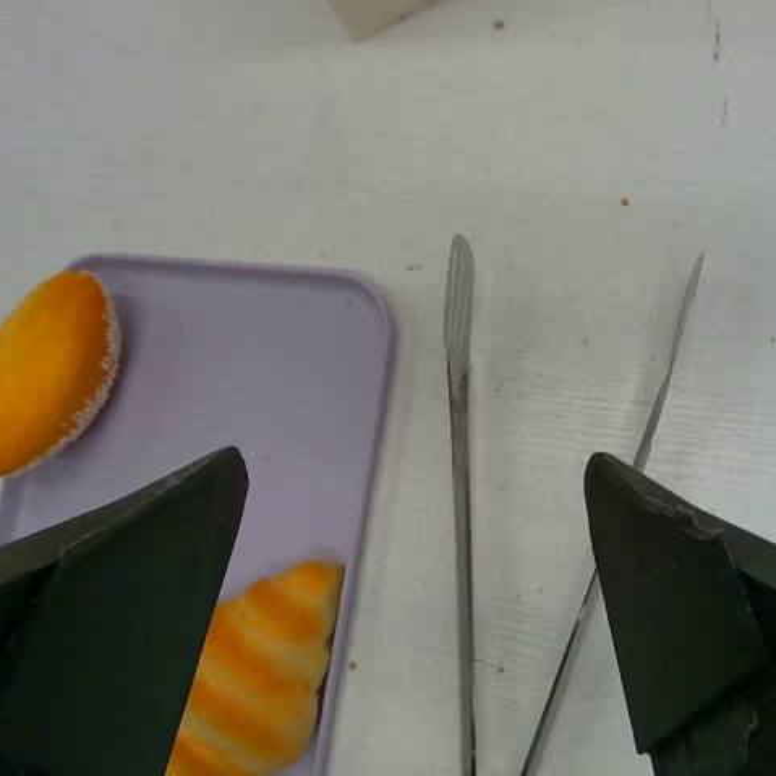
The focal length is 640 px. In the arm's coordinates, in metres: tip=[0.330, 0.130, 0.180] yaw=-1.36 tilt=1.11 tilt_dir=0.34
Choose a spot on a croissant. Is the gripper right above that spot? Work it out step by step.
Croissant: at (253, 702)
Going straight down, the gripper lands at: (514, 497)
Offset right in the image ≈ -0.108 m
Offset up in the image ≈ -0.088 m
Image right, in the arm's axes = (cos(yaw), sin(yaw)) = (cos(-1.36), sin(-1.36)) = (0.209, -0.978)
Image up, in the arm's axes = (-sin(yaw), cos(yaw)) = (0.978, 0.209)
Move = offset right * image right + offset up * image up = -0.108 * (0.209, -0.978) + (-0.088) * (0.978, 0.209) = (-0.109, 0.087) m
New position = tip + move = (0.330, 0.130) + (-0.109, 0.087) = (0.221, 0.217) m
Distance to move = sqrt((-0.109)^2 + 0.087^2) = 0.139 m
Lined up (within 0.02 m)? 0.139 >= 0.02, so no
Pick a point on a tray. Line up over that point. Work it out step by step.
Tray: at (256, 358)
Going straight down, the gripper lands at: (514, 497)
Offset right in the image ≈ -0.137 m
Offset up in the image ≈ 0.075 m
Image right, in the arm's axes = (cos(yaw), sin(yaw)) = (cos(-1.36), sin(-1.36)) = (0.209, -0.978)
Image up, in the arm's axes = (-sin(yaw), cos(yaw)) = (0.978, 0.209)
Move = offset right * image right + offset up * image up = -0.137 * (0.209, -0.978) + 0.075 * (0.978, 0.209) = (0.045, 0.150) m
New position = tip + move = (0.330, 0.130) + (0.045, 0.150) = (0.375, 0.280) m
Distance to move = sqrt(0.045^2 + 0.150^2) = 0.157 m
Already lined up (within 0.02 m)? 0.157 >= 0.02, so no
